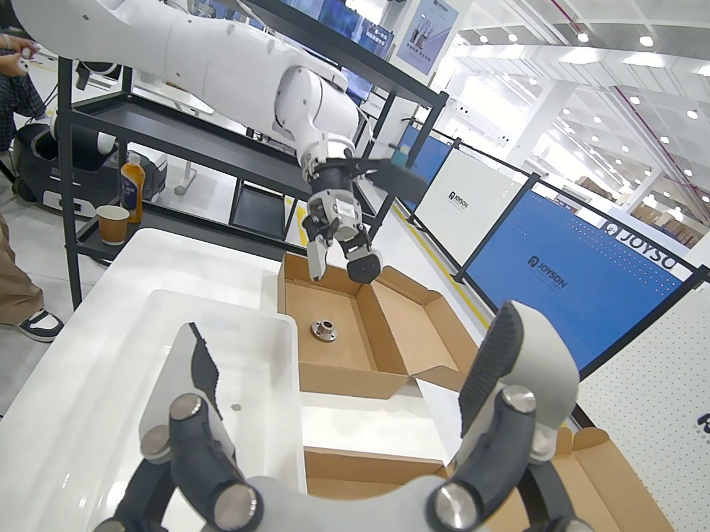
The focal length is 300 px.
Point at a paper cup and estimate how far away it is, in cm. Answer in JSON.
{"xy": [113, 219], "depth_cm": 69.2}
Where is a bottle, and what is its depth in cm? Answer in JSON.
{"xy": [132, 174], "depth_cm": 73.5}
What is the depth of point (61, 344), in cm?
32.9
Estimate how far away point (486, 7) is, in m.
3.78
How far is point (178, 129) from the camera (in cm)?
67.3
